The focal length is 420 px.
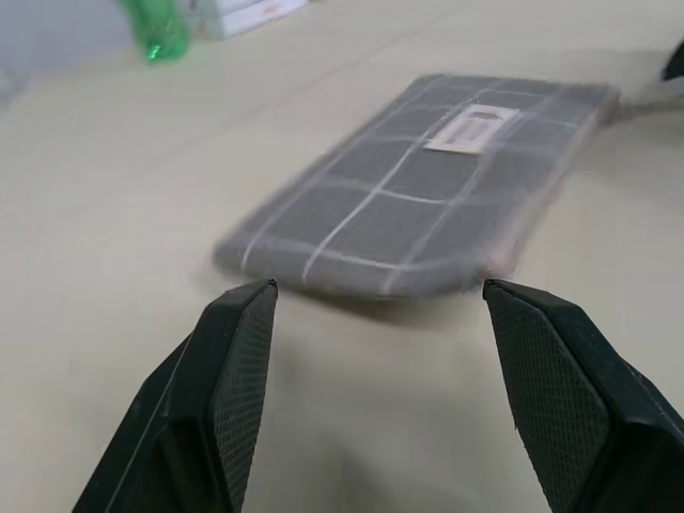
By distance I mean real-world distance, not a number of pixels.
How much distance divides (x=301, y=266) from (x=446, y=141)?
4.33 inches

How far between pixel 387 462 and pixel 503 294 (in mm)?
50

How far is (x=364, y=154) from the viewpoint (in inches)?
8.71

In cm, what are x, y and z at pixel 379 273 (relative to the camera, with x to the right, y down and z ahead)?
(1.3, 0.5, 14.6)

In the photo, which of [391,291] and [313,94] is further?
[313,94]

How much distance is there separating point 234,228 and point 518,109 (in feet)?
0.552

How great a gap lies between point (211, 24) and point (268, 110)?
0.996ft

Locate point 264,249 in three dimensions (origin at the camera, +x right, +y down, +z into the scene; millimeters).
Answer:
(-31, -3, 170)

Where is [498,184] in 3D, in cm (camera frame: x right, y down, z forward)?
(6.7, -3.1, 18.0)

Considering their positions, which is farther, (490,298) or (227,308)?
(490,298)

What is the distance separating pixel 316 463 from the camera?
4.17 inches

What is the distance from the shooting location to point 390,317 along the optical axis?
0.465 feet

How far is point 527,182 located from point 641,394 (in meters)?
0.135

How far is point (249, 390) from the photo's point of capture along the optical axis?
76 mm

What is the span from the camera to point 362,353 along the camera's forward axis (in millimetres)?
130

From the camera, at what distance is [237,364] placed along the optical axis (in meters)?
0.070

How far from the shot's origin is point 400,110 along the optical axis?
0.259 meters

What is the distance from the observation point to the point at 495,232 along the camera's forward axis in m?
0.152

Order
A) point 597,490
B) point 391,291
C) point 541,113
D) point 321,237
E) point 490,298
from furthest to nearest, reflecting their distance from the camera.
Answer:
point 541,113
point 321,237
point 391,291
point 490,298
point 597,490

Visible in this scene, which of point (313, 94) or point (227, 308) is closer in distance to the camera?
point (227, 308)

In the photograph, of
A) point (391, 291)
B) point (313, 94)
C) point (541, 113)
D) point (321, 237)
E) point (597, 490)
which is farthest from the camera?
point (313, 94)

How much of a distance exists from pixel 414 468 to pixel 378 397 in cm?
2.1

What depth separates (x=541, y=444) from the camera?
0.245 feet
